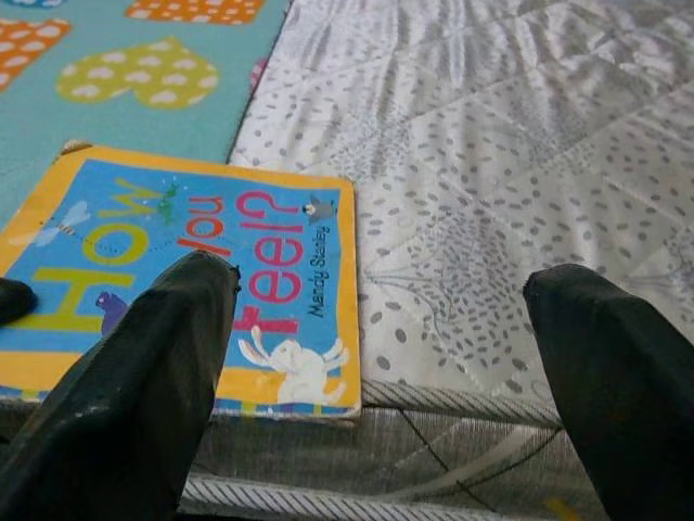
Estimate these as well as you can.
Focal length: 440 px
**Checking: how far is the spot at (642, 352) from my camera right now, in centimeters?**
6.5 centimeters

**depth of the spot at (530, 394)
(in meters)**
0.212 meters

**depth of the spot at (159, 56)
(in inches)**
15.7 inches

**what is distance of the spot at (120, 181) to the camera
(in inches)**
10.7 inches

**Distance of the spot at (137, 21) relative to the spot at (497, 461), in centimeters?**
49.2 centimeters

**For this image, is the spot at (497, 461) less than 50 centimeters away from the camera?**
yes

